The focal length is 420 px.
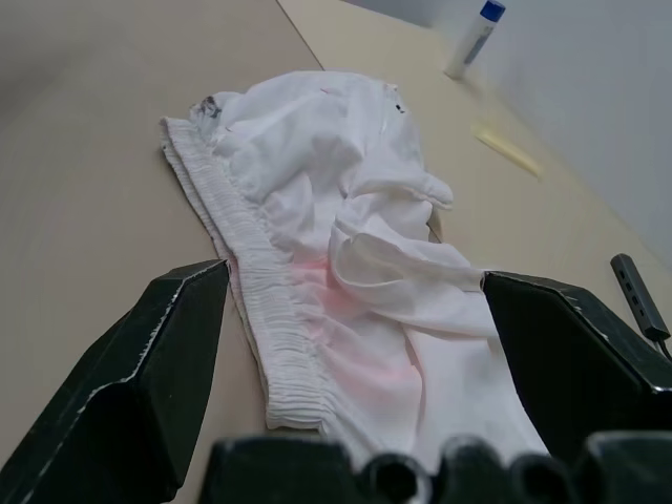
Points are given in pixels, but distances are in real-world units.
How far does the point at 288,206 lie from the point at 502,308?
0.21 metres

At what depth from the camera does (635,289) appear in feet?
1.43

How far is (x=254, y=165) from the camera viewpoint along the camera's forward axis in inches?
11.43

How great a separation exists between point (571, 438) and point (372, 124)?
0.33m

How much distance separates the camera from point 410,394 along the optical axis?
0.22 m

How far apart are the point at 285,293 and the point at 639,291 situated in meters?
0.41

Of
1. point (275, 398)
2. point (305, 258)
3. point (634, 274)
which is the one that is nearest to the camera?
point (275, 398)

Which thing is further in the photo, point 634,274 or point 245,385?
point 634,274

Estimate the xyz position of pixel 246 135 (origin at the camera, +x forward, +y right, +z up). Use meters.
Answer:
(0.302, -0.062, 0.085)

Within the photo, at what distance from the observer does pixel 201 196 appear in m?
0.27

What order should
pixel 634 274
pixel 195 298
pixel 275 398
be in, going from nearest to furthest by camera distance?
pixel 195 298 → pixel 275 398 → pixel 634 274

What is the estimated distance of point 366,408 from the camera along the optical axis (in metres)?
0.21

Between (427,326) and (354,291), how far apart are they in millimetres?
50

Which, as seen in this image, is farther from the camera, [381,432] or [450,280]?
[450,280]

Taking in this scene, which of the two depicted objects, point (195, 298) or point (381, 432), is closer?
point (195, 298)

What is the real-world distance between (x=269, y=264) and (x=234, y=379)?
7.4cm

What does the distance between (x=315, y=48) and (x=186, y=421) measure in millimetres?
566

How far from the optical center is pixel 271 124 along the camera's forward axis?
31.1 cm

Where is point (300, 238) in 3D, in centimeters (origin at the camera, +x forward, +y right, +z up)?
(26.7, -1.9, 0.8)

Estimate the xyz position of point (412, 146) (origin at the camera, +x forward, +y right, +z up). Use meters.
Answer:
(0.373, 0.073, 0.095)

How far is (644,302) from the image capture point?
16.68 inches

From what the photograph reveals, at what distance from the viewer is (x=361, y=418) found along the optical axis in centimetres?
20.3

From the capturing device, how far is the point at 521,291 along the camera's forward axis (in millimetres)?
82
